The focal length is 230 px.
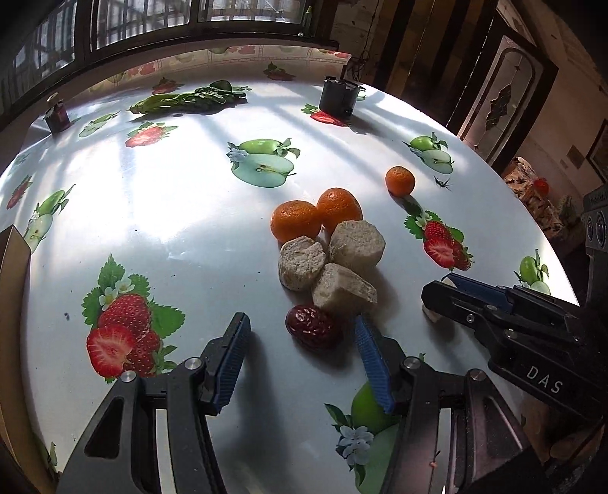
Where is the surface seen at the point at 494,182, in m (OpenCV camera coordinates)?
(0.285, -0.110, 0.247)

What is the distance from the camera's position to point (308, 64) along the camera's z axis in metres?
0.45

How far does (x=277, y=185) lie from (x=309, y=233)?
0.07 metres

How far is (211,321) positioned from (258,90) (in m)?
0.43

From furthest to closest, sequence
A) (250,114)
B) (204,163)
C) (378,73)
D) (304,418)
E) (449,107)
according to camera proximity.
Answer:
(449,107) > (378,73) > (250,114) > (204,163) > (304,418)

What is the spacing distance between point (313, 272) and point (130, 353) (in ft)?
0.39

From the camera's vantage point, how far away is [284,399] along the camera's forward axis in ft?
0.34

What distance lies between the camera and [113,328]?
0.338 ft

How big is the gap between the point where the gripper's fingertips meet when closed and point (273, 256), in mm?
46

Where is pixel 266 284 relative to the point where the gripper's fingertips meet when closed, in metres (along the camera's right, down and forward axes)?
(-0.022, -0.017, 0.012)

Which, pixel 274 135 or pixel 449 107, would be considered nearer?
pixel 274 135

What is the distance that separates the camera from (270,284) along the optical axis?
143 millimetres

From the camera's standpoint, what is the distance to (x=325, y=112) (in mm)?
328

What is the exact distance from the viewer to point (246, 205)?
0.582ft

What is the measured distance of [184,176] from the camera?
7.32 inches

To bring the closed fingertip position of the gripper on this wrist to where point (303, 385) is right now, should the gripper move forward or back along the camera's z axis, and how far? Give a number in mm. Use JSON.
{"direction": "back", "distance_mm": 19}

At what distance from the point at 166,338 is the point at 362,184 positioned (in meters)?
0.21

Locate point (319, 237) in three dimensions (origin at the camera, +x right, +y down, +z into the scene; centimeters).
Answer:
(1.1, -1.3, 16.2)

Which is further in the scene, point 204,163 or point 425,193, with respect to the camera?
point 425,193

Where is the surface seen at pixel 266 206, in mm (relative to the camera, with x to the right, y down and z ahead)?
(-29, -39, 180)

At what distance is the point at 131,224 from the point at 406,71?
136.9 centimetres

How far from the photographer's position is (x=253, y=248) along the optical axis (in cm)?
15.5

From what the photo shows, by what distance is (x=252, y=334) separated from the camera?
12.3 centimetres

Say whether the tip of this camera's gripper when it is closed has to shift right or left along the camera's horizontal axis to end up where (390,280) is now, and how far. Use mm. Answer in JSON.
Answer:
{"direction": "right", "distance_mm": 63}

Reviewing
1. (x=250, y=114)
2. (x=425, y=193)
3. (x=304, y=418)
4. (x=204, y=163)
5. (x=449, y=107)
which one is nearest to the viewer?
(x=304, y=418)

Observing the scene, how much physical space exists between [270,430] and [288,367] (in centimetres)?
3.8

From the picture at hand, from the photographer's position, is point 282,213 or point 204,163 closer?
point 282,213
